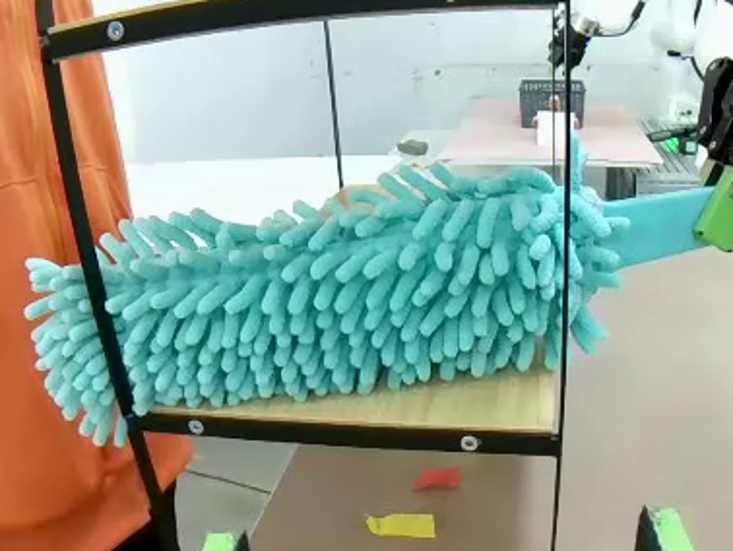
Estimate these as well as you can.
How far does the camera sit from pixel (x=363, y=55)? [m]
3.590m

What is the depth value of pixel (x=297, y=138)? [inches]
125.7in

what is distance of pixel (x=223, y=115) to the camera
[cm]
247.8cm

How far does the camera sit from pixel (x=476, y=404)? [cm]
30.4cm

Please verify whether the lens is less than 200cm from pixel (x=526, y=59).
no

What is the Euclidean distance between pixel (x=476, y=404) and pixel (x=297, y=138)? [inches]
117.8in

